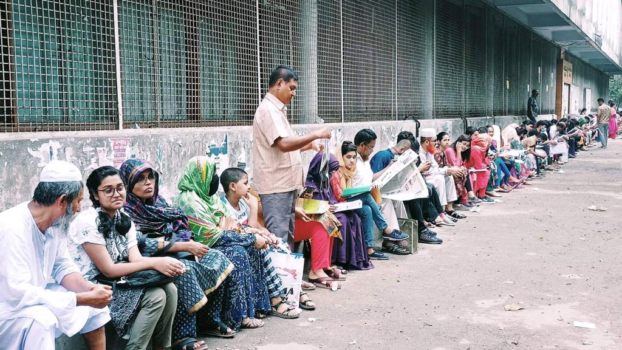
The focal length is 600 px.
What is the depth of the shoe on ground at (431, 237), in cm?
722.3
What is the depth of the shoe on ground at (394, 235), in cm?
661.3
